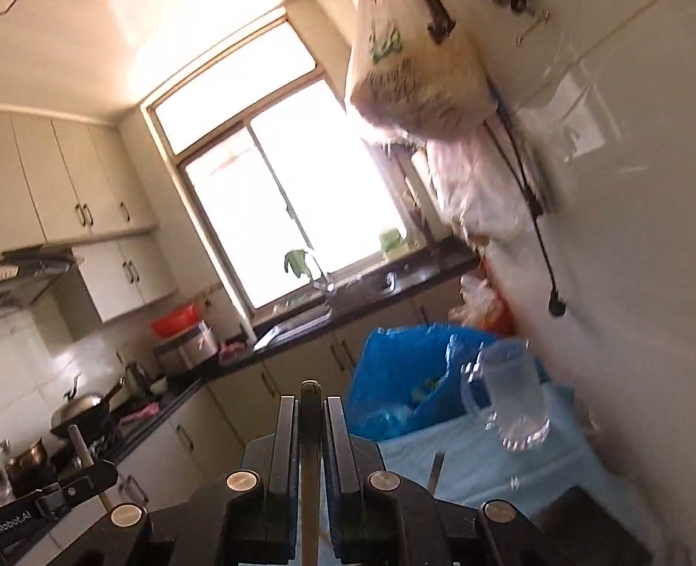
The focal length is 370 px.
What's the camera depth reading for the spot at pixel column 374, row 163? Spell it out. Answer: two hundred five centimetres
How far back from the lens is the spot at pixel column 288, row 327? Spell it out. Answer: one hundred ninety-three centimetres
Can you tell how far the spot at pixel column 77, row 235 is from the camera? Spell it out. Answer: one hundred forty-eight centimetres
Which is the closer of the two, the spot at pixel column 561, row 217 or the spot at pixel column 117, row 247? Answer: the spot at pixel column 561, row 217
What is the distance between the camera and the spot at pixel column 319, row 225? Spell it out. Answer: two hundred twenty centimetres
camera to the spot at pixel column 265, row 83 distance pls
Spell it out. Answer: two hundred eight centimetres
